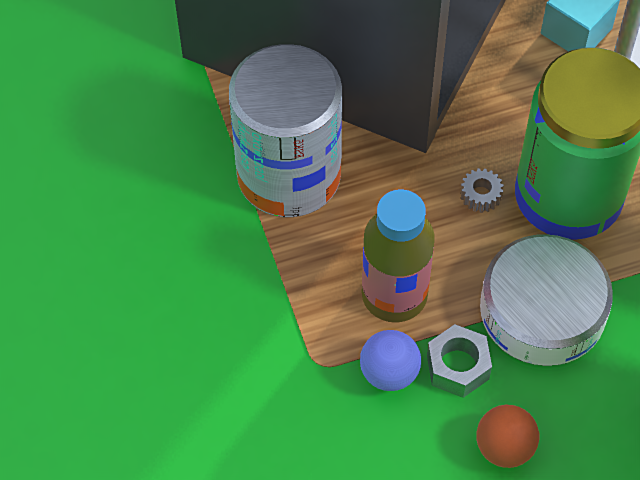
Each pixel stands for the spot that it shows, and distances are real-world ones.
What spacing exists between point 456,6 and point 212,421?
0.369 m

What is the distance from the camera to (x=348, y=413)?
3.299ft

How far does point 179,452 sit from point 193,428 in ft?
0.061

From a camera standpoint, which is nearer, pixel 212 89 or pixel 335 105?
pixel 335 105

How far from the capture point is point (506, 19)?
116.2 cm

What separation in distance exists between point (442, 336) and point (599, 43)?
28.4 centimetres

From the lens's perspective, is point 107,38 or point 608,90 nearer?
point 608,90

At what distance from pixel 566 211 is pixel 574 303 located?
6.6 centimetres

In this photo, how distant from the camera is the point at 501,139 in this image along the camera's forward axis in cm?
110.8

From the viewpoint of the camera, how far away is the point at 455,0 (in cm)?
115.0

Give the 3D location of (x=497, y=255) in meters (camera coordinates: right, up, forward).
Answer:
(0.119, -0.010, 1.025)

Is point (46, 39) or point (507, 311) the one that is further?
point (46, 39)

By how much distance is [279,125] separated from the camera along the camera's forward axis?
3.227 ft

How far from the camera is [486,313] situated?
1014mm

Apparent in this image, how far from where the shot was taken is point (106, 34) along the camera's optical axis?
1158 millimetres

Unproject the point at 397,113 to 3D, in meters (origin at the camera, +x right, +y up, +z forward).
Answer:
(0.054, 0.089, 1.077)

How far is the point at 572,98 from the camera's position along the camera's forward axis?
38.14 inches

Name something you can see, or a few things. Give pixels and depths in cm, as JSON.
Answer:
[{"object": "gear", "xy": [484, 182], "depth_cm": 108.3}, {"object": "nut", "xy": [464, 344], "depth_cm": 101.7}]
